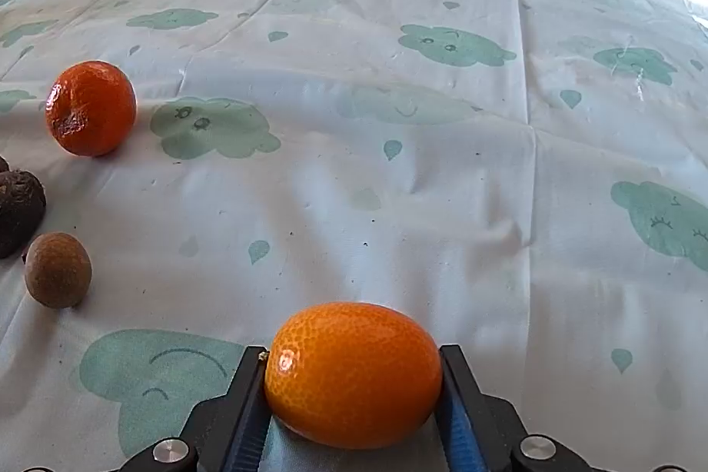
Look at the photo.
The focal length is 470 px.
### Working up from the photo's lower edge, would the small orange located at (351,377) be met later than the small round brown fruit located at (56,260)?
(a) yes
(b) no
b

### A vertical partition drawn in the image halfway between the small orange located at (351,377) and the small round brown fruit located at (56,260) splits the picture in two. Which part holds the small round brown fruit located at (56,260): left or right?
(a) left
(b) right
a

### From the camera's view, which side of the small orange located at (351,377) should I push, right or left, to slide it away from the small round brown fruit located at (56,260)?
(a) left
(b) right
a

